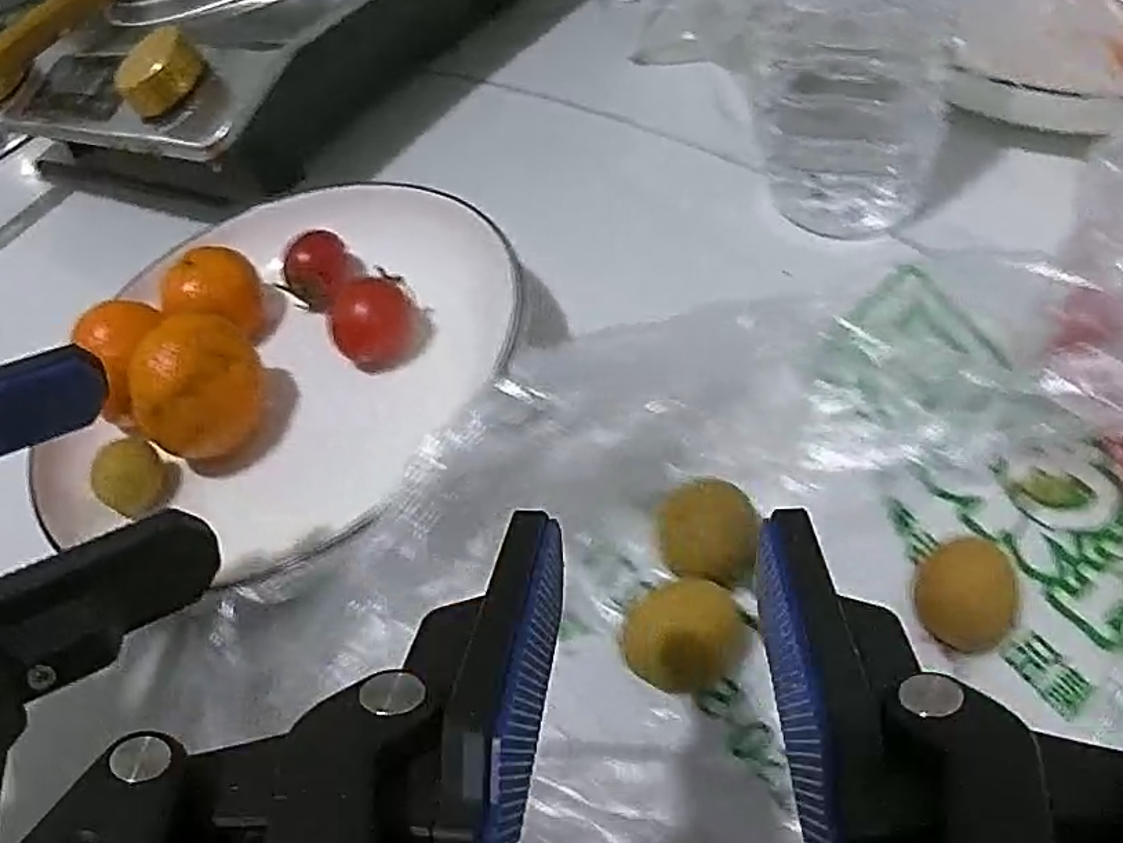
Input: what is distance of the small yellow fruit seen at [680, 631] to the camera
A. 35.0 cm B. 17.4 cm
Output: B
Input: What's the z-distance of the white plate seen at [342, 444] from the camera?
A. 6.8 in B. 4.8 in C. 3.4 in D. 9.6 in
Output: D
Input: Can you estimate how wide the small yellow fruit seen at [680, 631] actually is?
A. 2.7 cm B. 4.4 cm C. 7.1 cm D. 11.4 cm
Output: A
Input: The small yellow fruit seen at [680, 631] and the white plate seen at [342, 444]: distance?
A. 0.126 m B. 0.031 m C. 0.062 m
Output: A
